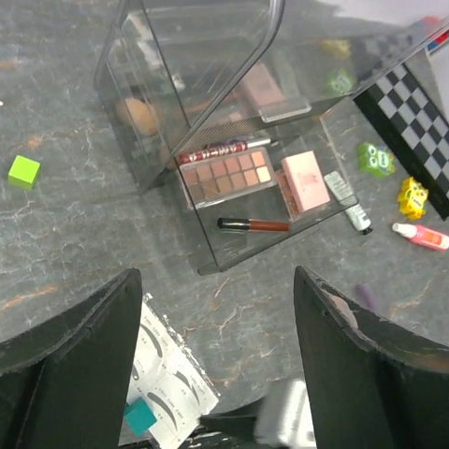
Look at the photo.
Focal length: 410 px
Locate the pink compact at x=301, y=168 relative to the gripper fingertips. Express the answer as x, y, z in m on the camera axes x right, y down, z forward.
[0.107, -0.093, 0.382]
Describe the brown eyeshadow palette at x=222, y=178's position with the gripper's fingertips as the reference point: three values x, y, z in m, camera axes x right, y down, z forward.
[0.003, -0.076, 0.338]
